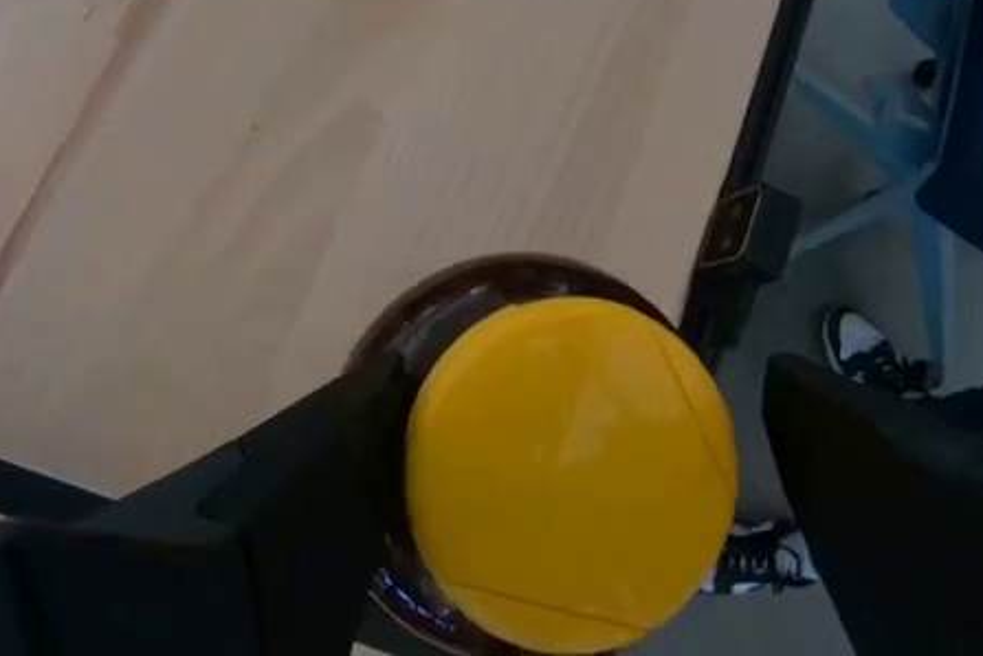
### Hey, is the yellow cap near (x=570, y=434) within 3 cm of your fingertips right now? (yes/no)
yes

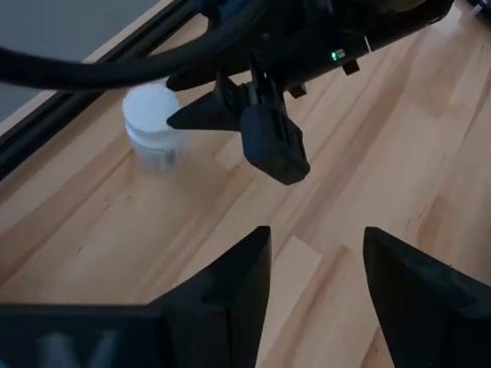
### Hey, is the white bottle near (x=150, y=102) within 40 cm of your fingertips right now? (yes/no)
yes

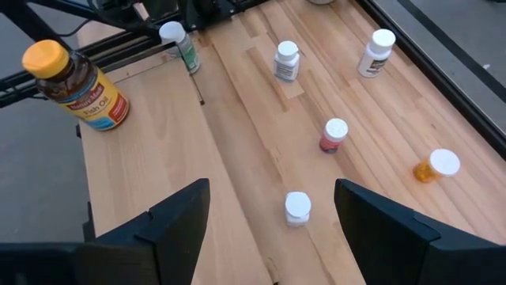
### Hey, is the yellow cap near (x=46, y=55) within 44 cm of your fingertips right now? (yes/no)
yes

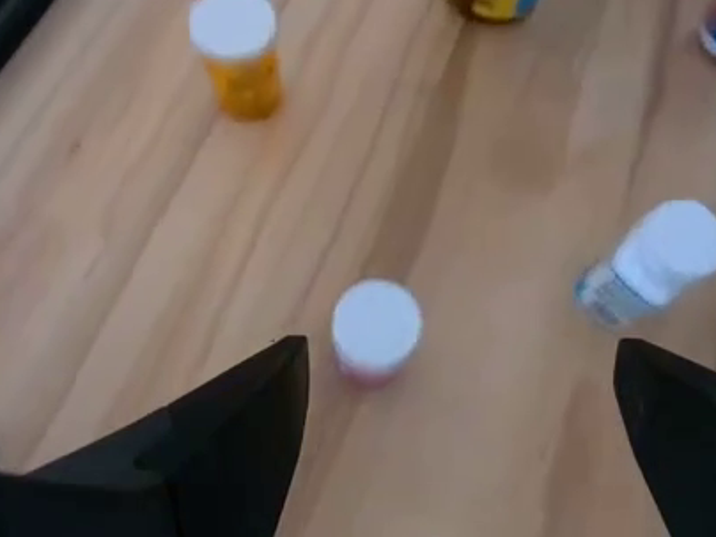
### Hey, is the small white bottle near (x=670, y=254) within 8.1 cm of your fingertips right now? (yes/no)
no

